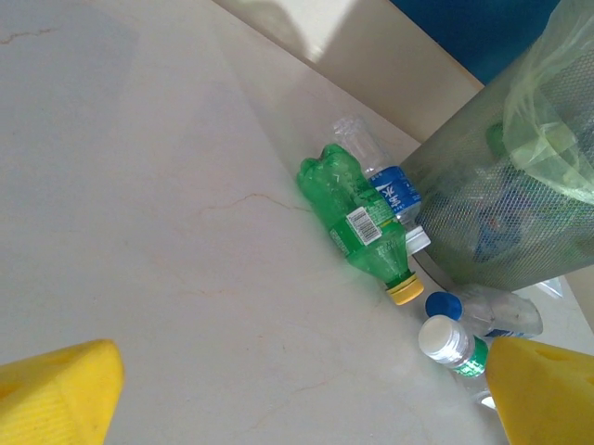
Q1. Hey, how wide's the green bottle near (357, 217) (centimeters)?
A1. ~5.8 cm

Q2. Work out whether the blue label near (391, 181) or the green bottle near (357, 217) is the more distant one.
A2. The blue label

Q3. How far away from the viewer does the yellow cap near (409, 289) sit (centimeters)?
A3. ~32.2 cm

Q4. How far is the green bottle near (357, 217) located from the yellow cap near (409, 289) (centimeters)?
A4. ~7.9 cm

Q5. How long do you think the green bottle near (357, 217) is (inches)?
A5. ~6.0 in

